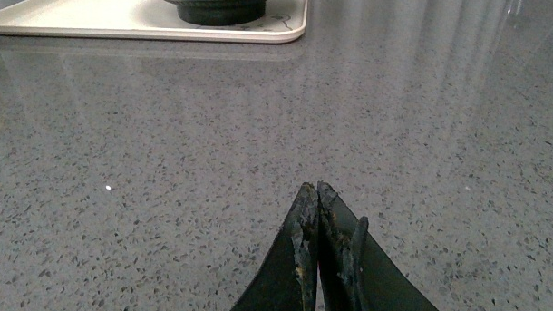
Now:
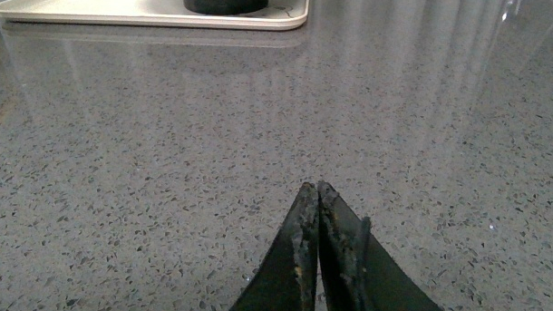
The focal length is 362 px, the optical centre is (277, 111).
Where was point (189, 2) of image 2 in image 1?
[184, 12]
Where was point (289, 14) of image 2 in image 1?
[287, 24]
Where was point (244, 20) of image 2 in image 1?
[240, 33]
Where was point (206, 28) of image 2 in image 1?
[201, 41]
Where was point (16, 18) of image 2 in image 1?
[5, 32]
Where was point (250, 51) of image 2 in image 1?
[246, 67]
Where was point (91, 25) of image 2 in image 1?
[82, 38]
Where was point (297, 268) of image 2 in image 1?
on the gripper
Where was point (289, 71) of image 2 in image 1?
[287, 91]
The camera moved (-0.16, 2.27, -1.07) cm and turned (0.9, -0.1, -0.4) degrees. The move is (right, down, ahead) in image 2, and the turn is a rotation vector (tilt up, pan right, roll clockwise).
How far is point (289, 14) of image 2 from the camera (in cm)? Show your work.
In image 1: (287, 24)
Lens distortion: small
With the camera's turn undone = (287, 24) rotated by (-0.9, 0.1, 0.4) degrees = (288, 30)
Shift in y = 30 - 14 = 16 px
Pixels from centre = 30 - 111 = -81 px
Depth = (focal length × move down - pixels from centre × move ahead) / shift = (362 × 2.27 - (-81) × (-1.07)) / 16 = (821.74 - 86.67) / 16 = 735.07 / 16 = 45.9 cm
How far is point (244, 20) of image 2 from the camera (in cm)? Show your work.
In image 1: (240, 33)
Lens distortion: small
With the camera's turn undone = (240, 33) rotated by (-0.9, 0.1, 0.4) degrees = (241, 39)
Shift in y = 39 - 20 = 19 px
Pixels from centre = 39 - 111 = -72 px
Depth = (focal length × move down - pixels from centre × move ahead) / shift = (362 × 2.27 - (-72) × (-1.07)) / 19 = (821.74 - 77.04) / 19 = 744.7 / 19 = 39.2 cm
